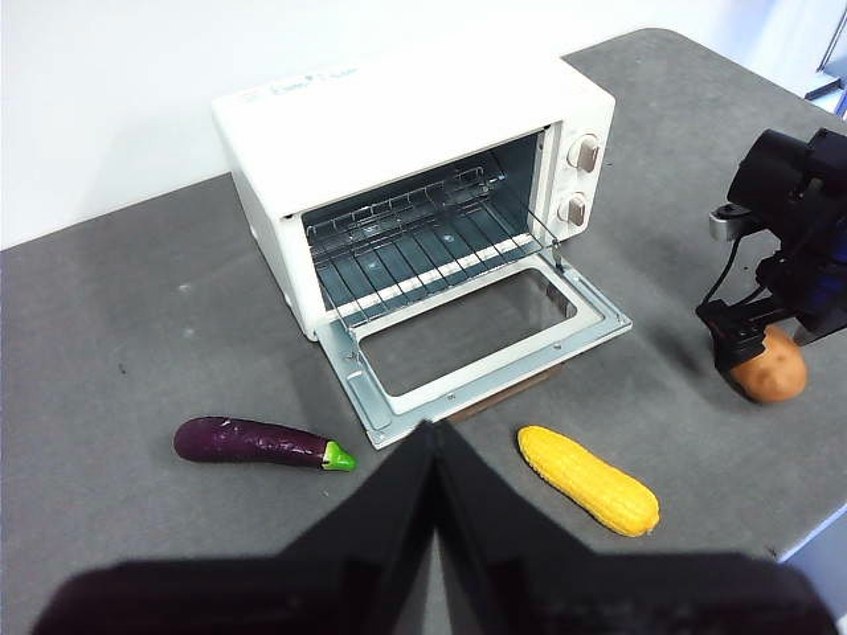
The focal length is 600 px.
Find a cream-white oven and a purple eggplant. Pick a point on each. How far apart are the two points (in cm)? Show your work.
Cream-white oven: pixel (399, 119), depth ~ 57.6 cm
Purple eggplant: pixel (257, 442), depth ~ 55.3 cm
Difference across the image ~ 33.1 cm
Depth difference = 57.6 - 55.3 = 2.3 cm
Distance = sqrt(difference across the image**2 + depth difference**2) = sqrt(33.1**2 + 2.3**2) = 33.2 cm
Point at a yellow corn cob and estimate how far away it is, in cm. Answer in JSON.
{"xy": [586, 480], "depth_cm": 51.6}
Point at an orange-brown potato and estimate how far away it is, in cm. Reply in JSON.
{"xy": [772, 372], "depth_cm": 56.7}
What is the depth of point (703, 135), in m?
0.884
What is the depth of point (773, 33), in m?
1.371
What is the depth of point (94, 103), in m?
0.724
